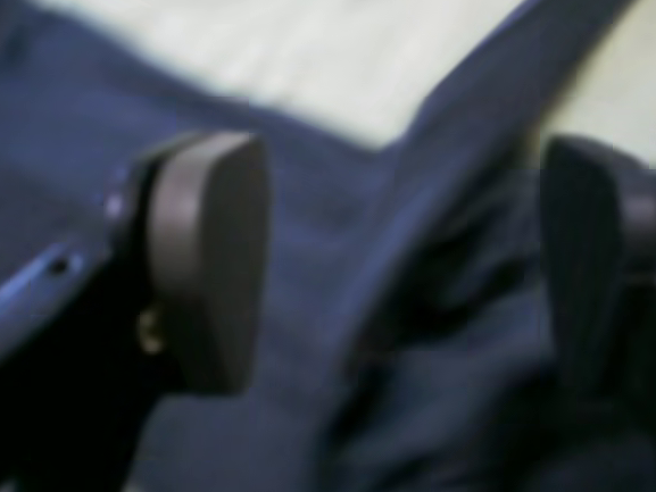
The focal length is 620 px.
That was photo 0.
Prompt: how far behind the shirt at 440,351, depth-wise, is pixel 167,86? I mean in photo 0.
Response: The depth offset of pixel 167,86 relative to the shirt at 440,351 is 11.1 cm.

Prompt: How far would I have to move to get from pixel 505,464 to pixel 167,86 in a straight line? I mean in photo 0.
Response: distance from pixel 505,464 to pixel 167,86 is roughly 25.0 cm

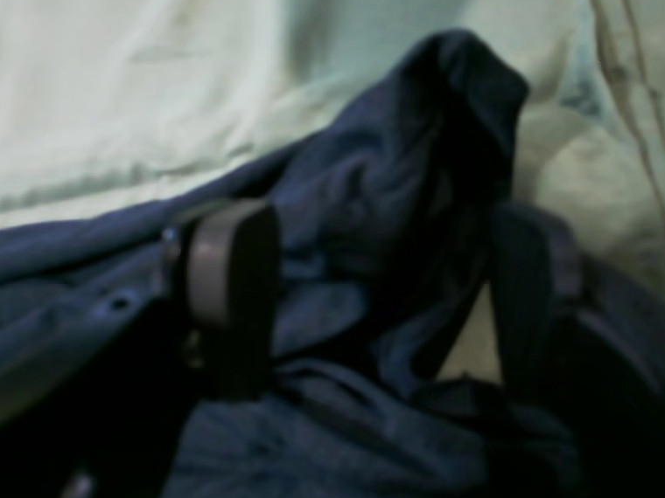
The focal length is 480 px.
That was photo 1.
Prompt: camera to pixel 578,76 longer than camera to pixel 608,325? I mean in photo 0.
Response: yes

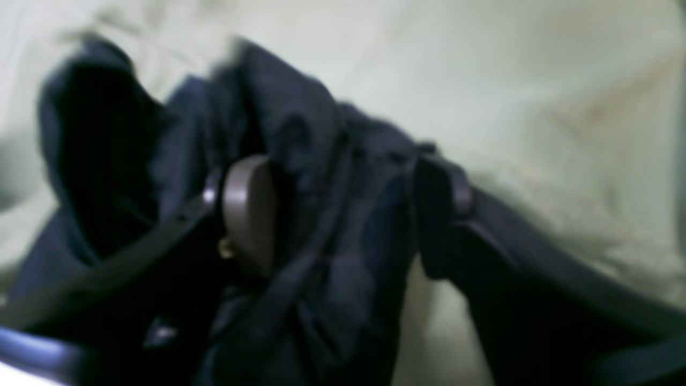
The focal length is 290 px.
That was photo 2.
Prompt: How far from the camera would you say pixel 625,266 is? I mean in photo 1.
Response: From the lens, pixel 625,266 is about 14.9 cm away.

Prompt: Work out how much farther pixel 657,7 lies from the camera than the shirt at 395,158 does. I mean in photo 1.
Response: Measured from the camera, pixel 657,7 sits behind the shirt at 395,158 by 5.1 cm.

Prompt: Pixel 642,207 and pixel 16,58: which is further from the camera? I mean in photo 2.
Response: Between pixel 642,207 and pixel 16,58, the greater distance from the camera belongs to pixel 16,58.

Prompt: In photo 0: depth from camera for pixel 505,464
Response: Relative to the camera, pixel 505,464 sits at a depth of 20.3 cm.

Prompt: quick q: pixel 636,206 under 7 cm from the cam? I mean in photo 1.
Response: no

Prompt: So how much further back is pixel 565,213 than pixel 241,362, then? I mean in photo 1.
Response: Measured from the camera, pixel 565,213 sits behind pixel 241,362 by 7.4 cm.

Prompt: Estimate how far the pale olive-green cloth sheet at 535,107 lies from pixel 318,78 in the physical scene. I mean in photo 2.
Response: The estimated distance from the pale olive-green cloth sheet at 535,107 to pixel 318,78 is 14.5 cm.

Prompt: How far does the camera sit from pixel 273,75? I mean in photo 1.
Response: The distance from the camera to pixel 273,75 comes out to 22.4 cm.

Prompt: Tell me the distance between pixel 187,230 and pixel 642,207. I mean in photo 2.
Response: Measured point to point, pixel 187,230 and pixel 642,207 are 22.3 cm apart.

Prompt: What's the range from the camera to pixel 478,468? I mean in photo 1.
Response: The photo places pixel 478,468 at a depth of 11.3 cm.

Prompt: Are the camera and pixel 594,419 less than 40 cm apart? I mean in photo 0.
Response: yes

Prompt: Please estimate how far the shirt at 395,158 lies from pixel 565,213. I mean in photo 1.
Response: The straight-line distance between the shirt at 395,158 and pixel 565,213 is 7.7 cm.

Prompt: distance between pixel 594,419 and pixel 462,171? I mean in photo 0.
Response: A straight line from pixel 594,419 to pixel 462,171 would be 10.5 cm long.

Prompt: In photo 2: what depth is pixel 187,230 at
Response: Pixel 187,230 has a depth from the camera of 7.1 cm.

